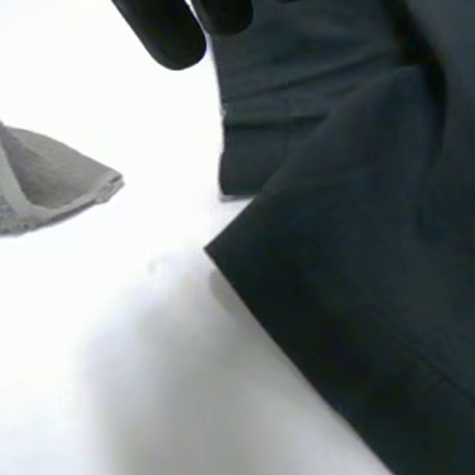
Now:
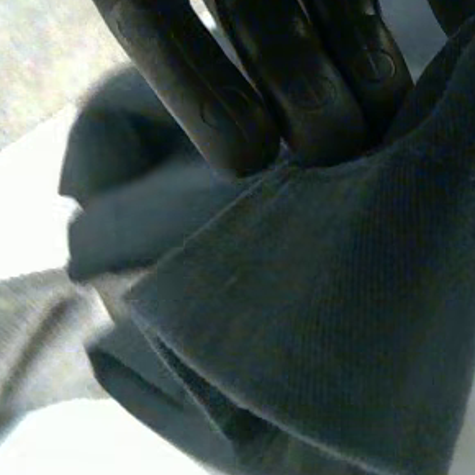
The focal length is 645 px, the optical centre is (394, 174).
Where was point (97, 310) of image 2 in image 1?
out of view
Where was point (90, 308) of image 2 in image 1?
out of view
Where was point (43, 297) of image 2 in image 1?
out of view
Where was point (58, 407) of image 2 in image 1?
out of view
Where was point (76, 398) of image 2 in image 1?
out of view
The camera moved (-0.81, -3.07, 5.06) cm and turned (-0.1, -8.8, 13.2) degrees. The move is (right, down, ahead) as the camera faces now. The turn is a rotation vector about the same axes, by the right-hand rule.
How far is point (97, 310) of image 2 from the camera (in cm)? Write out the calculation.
Same point in image 1: out of view, so can't triangulate
Depth by eye ≈ 28.9 cm
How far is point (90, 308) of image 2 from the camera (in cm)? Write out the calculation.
Same point in image 1: out of view, so can't triangulate
Depth by eye ≈ 29.1 cm
